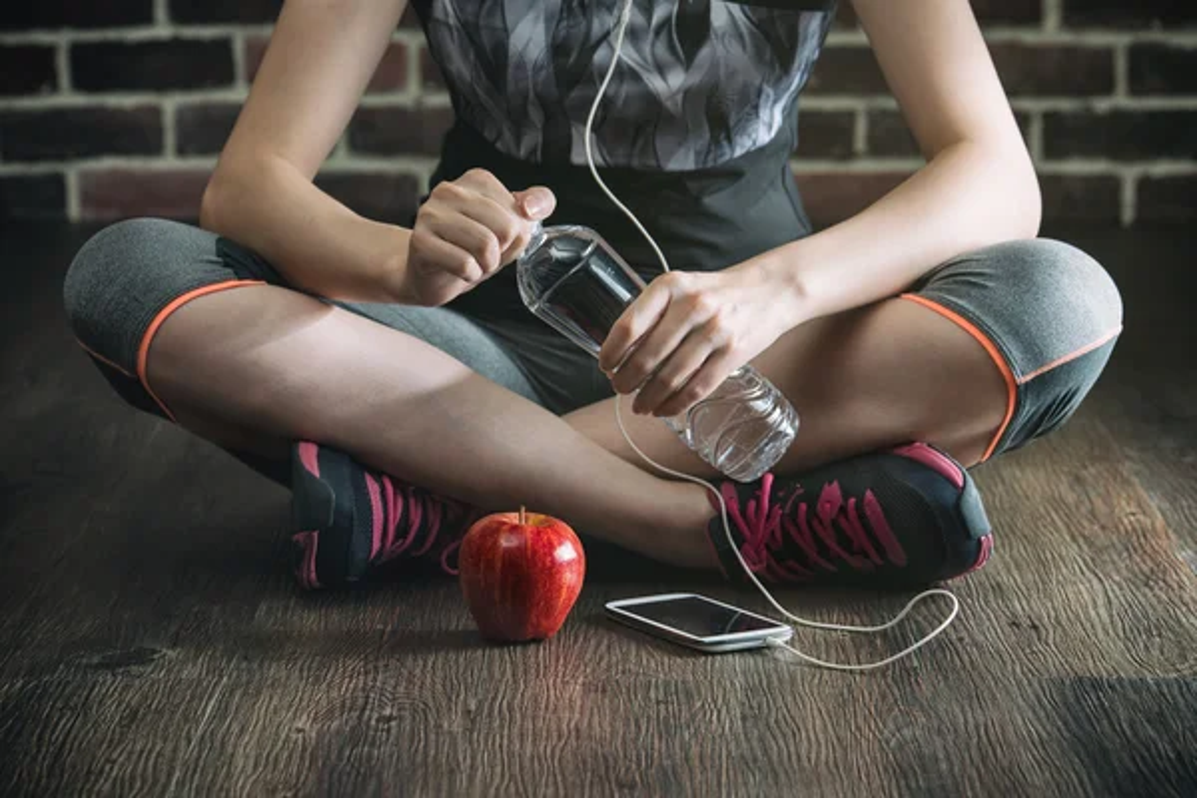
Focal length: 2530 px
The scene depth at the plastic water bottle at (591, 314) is 5.4 feet.
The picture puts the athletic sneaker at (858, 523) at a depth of 5.4 feet.
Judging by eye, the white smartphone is 5.2 feet from the camera.
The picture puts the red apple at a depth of 5.1 feet.
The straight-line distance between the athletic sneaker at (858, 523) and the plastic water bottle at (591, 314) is 0.7 feet.
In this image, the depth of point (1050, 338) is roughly 5.3 feet.
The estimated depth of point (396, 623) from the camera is 5.3 feet.
